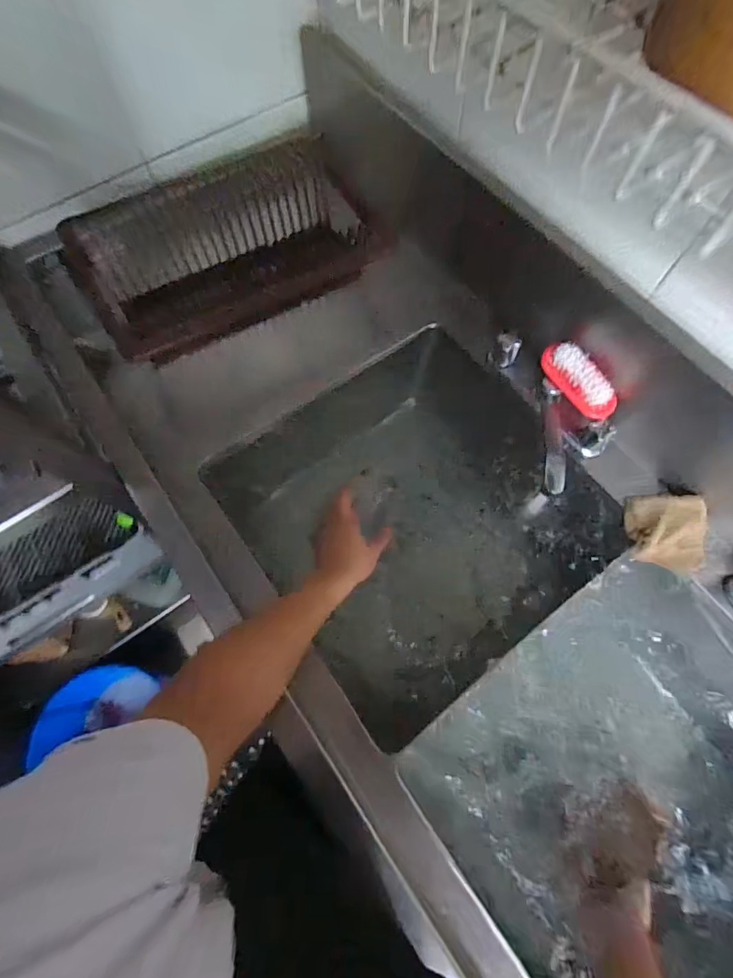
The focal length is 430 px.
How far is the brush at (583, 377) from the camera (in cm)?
66.6
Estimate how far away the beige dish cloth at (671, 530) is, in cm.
64.8
